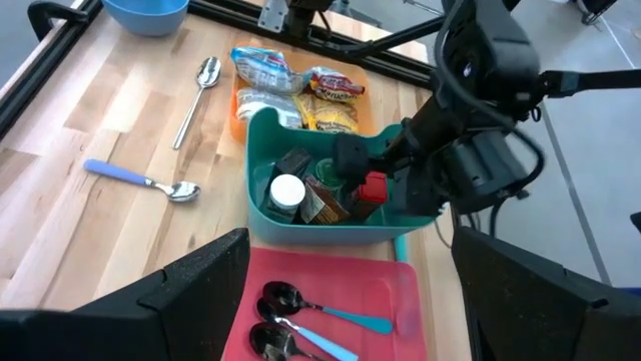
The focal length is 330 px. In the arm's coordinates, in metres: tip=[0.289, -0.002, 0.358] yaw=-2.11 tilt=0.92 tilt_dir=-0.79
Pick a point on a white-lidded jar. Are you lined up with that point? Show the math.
White-lidded jar: at (285, 187)
Where the gripper would land, going straight down: (244, 339)
Error right in the image ≈ 0.023 m
Error up in the image ≈ 0.170 m
Image right, in the arm's axes = (cos(yaw), sin(yaw)) = (cos(-2.11), sin(-2.11)) = (-0.513, -0.858)
Image up, in the arm's axes = (-sin(yaw), cos(yaw)) = (0.858, -0.513)
Move = error right × image right + error up × image up = 0.023 × (-0.513, -0.858) + 0.170 × (0.858, -0.513) = (0.134, -0.107) m
Target = tip + move = (0.289, -0.002) + (0.134, -0.107) = (0.423, -0.109) m
Distance to move = √(0.134² + (-0.107)²) = 0.171 m
Lined up (within 0.02 m)? 0.171 ≥ 0.02, so no
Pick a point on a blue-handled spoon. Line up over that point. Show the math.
Blue-handled spoon: at (283, 296)
Where the gripper would land, going straight down: (244, 339)
Error right in the image ≈ 0.044 m
Error up in the image ≈ 0.052 m
Image right, in the arm's axes = (cos(yaw), sin(yaw)) = (cos(-2.11), sin(-2.11)) = (-0.513, -0.858)
Image up, in the arm's axes = (-sin(yaw), cos(yaw)) = (0.858, -0.513)
Move = error right × image right + error up × image up = 0.044 × (-0.513, -0.858) + 0.052 × (0.858, -0.513) = (0.022, -0.064) m
Target = tip + move = (0.289, -0.002) + (0.022, -0.064) = (0.311, -0.066) m
Distance to move = √(0.022² + (-0.064)²) = 0.068 m
Lined up already (within 0.02 m)? 0.068 ≥ 0.02, so no
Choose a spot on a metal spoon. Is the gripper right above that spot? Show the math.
Metal spoon: at (181, 192)
Where the gripper would land, going straight down: (244, 339)
Error right in the image ≈ -0.112 m
Error up in the image ≈ 0.188 m
Image right, in the arm's axes = (cos(yaw), sin(yaw)) = (cos(-2.11), sin(-2.11)) = (-0.513, -0.858)
Image up, in the arm's axes = (-sin(yaw), cos(yaw)) = (0.858, -0.513)
Move = error right × image right + error up × image up = -0.112 × (-0.513, -0.858) + 0.188 × (0.858, -0.513) = (0.219, 0.000) m
Target = tip + move = (0.289, -0.002) + (0.219, 0.000) = (0.508, -0.002) m
Distance to move = √(0.219² + 0.000²) = 0.219 m
Lined up (within 0.02 m)? 0.219 ≥ 0.02, so no
